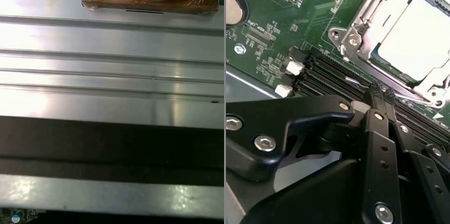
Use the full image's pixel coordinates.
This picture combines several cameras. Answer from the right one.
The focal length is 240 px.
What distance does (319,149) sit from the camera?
0.109 metres

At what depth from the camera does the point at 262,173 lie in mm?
71

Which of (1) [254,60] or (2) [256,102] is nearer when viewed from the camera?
(2) [256,102]

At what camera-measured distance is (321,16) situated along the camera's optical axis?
0.507 feet

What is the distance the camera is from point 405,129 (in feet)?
0.400

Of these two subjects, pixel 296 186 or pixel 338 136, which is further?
pixel 338 136

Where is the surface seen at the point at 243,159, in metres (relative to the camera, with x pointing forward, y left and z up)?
(0.069, 0.027, -0.014)

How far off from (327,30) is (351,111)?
7.3 cm

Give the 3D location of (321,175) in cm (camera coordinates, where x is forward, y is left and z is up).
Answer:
(7.5, 0.5, -2.0)

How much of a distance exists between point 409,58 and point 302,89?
3.16 inches

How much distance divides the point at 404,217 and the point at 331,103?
59 millimetres

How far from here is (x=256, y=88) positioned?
0.595 feet

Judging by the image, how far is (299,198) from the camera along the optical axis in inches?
2.52

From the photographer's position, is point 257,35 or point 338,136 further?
point 257,35

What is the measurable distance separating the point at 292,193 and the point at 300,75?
11.1cm

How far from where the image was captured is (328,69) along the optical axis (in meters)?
0.172

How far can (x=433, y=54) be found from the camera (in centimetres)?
15.0
